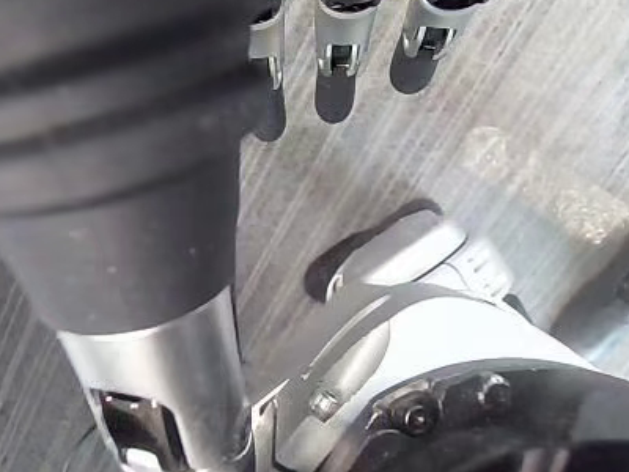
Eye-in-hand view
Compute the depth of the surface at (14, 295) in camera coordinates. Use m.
0.617 metres
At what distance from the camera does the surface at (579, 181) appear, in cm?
59.6 centimetres
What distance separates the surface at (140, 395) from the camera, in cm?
5.4 centimetres
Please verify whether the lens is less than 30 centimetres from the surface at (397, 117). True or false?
false
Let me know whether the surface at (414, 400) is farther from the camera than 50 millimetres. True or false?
true
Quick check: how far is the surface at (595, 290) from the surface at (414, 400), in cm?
62.3 centimetres
